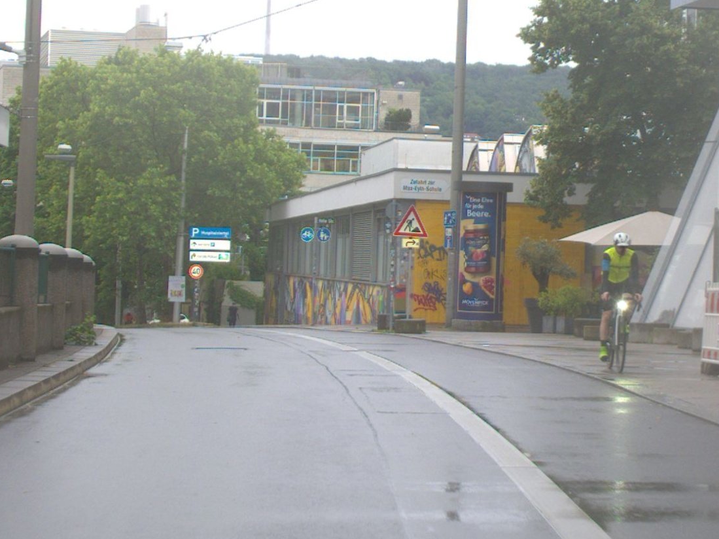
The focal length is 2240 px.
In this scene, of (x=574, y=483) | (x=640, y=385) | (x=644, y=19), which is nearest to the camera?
(x=574, y=483)

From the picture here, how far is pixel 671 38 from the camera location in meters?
60.2

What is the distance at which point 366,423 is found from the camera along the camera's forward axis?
17.9 metres

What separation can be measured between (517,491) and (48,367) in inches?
431

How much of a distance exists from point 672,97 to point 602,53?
2.53 meters

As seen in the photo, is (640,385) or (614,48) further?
(614,48)

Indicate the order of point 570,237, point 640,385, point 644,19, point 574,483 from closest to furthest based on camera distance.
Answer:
1. point 574,483
2. point 640,385
3. point 570,237
4. point 644,19

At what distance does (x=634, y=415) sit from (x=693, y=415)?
516mm

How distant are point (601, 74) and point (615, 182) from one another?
2994mm

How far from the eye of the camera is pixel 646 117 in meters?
60.8

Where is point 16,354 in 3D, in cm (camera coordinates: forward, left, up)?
(2338, 356, -88)

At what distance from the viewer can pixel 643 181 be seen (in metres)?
61.3

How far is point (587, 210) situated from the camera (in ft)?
219

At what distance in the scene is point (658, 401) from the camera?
21.3 meters

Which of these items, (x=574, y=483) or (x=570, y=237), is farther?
(x=570, y=237)

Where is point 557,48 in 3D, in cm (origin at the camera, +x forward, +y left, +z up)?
(6227, -552, 612)

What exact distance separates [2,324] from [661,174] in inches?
1611

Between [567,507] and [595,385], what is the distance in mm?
11338

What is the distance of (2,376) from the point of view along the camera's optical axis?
21.4m

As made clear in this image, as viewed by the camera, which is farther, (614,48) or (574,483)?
(614,48)

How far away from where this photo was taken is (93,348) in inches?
1142

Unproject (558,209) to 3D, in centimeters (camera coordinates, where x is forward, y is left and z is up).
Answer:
(6247, -554, 166)

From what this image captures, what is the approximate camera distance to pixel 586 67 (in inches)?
2450
